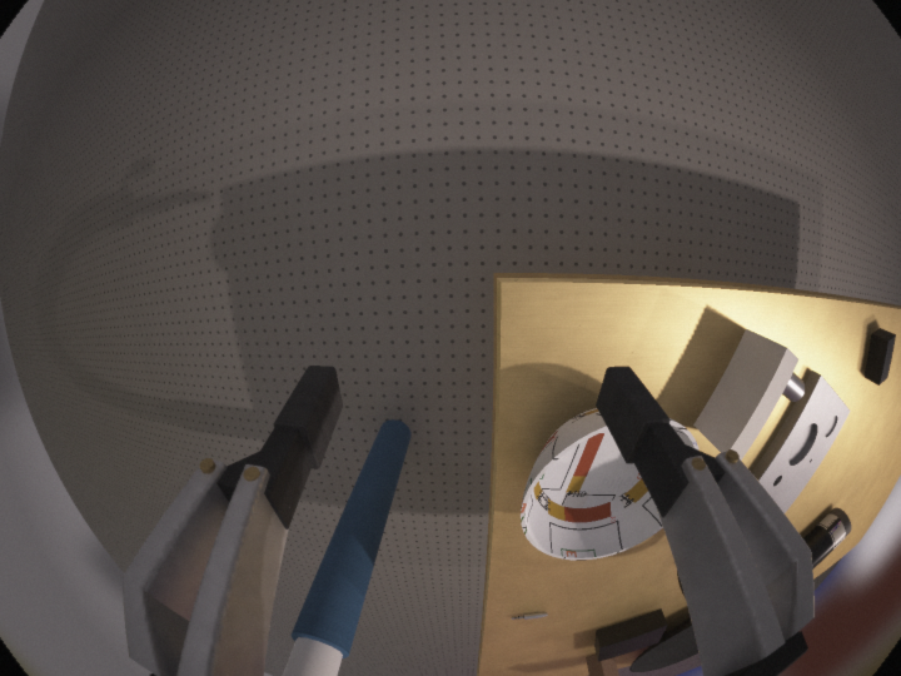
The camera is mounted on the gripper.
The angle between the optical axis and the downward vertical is 17°.
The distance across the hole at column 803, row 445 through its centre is 4.8 centimetres.
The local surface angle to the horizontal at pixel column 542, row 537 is 75°.
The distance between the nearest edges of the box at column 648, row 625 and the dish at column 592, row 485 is 26.0 centimetres.
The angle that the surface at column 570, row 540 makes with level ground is 72°.
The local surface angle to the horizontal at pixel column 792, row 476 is 0°.
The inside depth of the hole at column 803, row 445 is 0.8 centimetres.
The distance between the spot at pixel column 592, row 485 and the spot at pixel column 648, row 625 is 30.9 centimetres.
